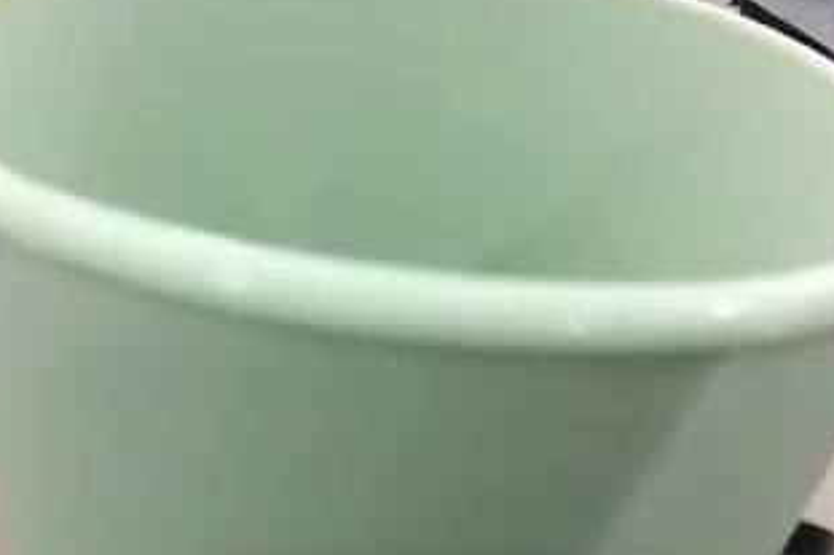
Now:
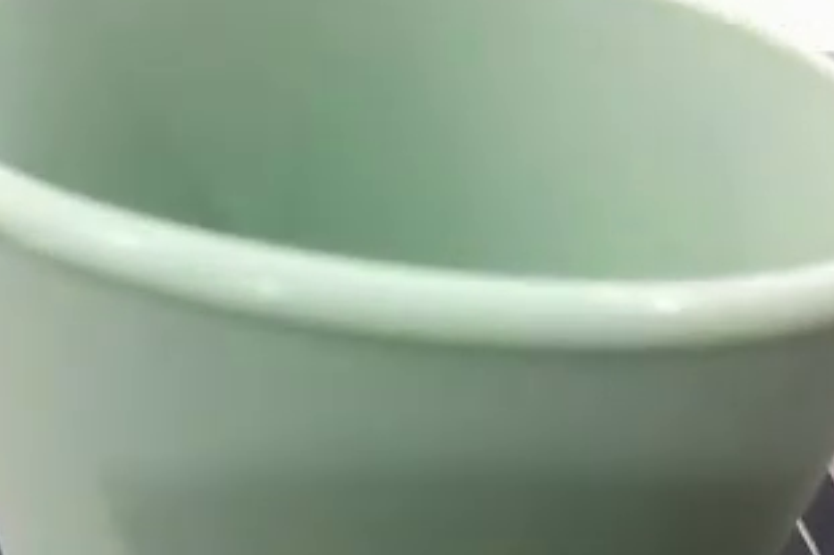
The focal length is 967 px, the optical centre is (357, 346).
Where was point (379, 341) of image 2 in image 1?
moved
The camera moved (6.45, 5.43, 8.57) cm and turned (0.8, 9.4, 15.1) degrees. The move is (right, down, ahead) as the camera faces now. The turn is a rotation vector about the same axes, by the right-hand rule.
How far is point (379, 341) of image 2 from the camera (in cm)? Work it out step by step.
Same point in image 1: it moved, so can't triangulate
Estimated depth ≈ 4.5 cm
